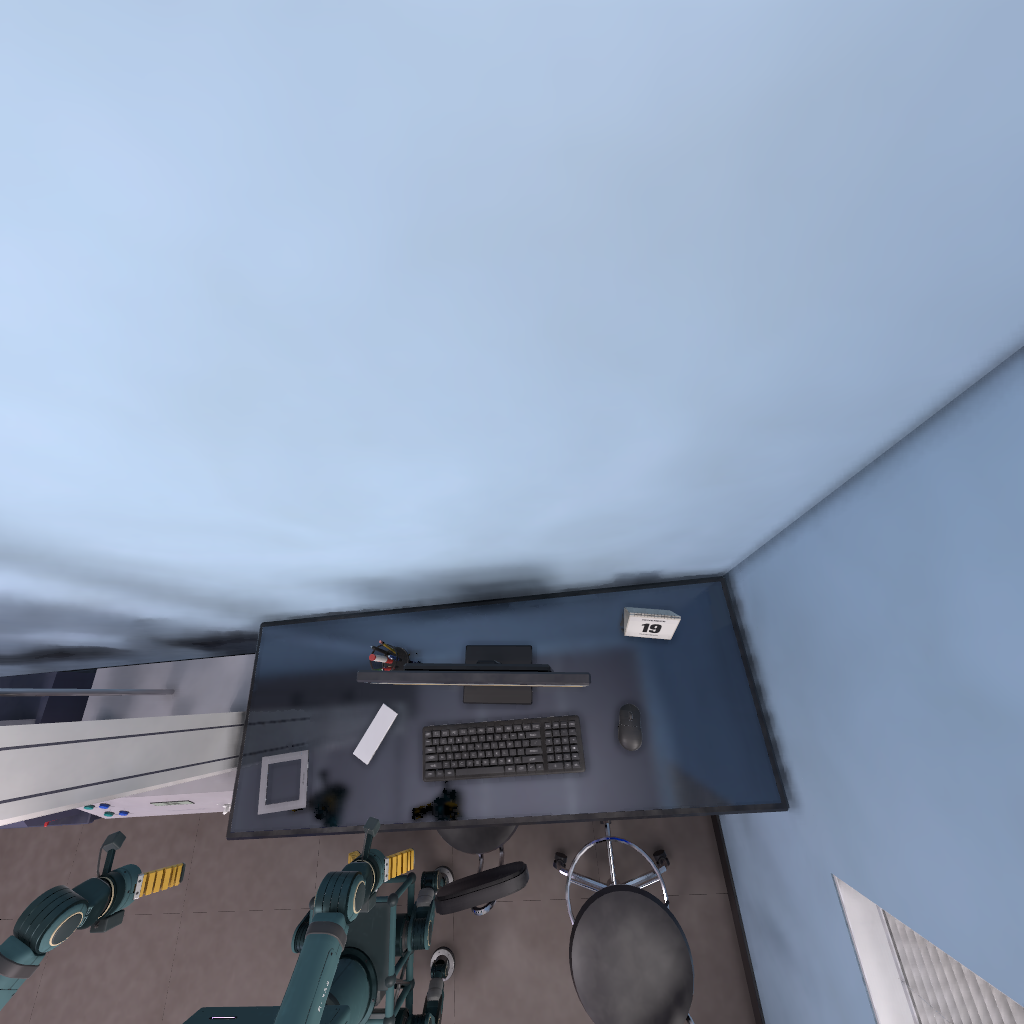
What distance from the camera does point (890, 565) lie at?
65.6 cm

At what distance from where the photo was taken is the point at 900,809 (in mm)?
695

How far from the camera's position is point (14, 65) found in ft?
0.674

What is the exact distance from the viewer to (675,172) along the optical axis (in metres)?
0.269

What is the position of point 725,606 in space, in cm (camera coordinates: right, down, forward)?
(62.1, 27.5, 122.8)

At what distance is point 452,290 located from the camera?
13.20 inches

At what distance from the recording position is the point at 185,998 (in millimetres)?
1710

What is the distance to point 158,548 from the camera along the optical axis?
0.782 m

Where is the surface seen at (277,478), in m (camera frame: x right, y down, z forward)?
(-0.323, -0.046, 0.582)

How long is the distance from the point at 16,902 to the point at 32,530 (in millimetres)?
2615

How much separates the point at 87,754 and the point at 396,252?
47.57 inches

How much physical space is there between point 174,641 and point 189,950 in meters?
1.326

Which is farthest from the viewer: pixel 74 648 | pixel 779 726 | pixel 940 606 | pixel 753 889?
pixel 74 648

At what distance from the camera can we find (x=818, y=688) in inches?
34.86

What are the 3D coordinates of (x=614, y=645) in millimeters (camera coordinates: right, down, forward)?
(297, 387, 1225)

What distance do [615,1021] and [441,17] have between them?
1.833 metres

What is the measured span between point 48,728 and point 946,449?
1.569m

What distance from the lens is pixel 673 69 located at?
22.4 centimetres

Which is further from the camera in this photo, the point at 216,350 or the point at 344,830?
the point at 344,830

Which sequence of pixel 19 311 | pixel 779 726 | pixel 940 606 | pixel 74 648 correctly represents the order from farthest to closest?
1. pixel 74 648
2. pixel 779 726
3. pixel 940 606
4. pixel 19 311

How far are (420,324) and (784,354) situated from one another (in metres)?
0.362

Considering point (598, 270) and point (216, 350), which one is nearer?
point (598, 270)

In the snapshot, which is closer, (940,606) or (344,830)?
(940,606)
